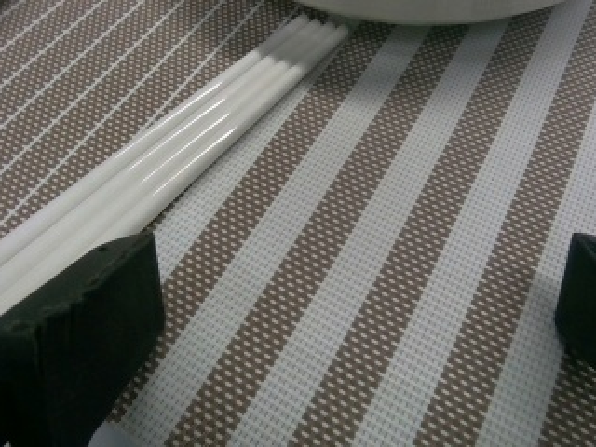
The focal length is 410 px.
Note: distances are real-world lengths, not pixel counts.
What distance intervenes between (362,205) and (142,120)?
0.072 m

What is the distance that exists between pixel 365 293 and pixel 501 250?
0.037 metres

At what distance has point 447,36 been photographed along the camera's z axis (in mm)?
134

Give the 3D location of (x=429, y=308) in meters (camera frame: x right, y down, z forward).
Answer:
(0.031, 0.020, 0.095)

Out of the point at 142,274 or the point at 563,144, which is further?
the point at 563,144

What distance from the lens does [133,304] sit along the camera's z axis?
0.075 meters

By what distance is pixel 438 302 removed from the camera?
0.095 meters

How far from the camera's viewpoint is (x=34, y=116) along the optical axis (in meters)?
0.128

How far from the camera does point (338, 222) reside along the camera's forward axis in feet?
0.348

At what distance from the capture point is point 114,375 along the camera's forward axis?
0.070 metres

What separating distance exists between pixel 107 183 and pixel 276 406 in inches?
2.83

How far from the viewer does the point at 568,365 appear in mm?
87

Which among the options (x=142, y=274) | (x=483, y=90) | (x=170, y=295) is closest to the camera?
(x=142, y=274)

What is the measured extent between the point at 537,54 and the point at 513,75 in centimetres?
1.4

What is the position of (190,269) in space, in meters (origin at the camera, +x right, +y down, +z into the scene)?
(-0.027, 0.011, 0.103)

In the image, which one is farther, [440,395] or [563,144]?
[563,144]

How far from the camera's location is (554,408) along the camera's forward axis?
0.084 metres
